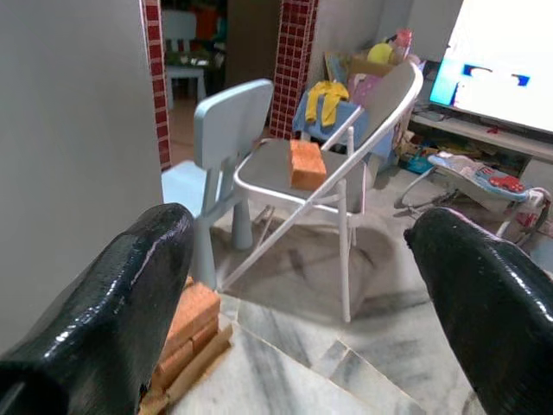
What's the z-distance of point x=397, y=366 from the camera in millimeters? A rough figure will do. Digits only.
986
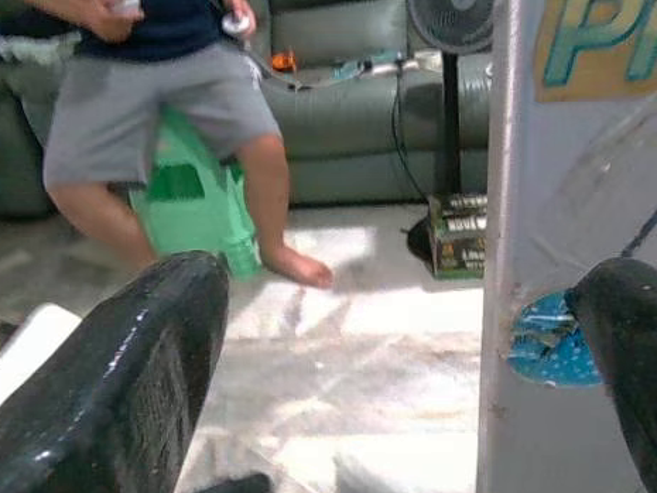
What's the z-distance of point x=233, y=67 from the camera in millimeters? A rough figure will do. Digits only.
1290
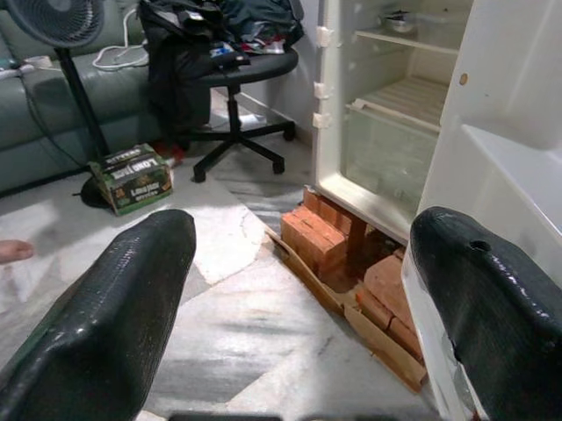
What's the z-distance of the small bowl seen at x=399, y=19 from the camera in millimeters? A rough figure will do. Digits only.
801
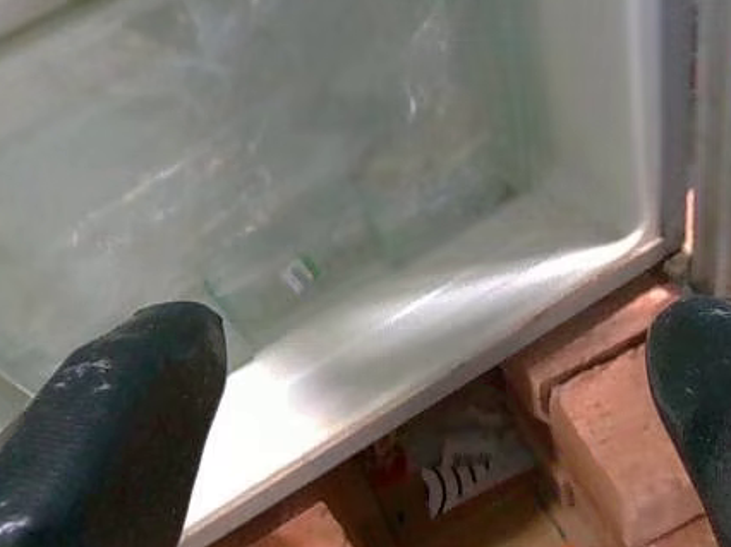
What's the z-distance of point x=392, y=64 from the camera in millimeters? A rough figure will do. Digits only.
378
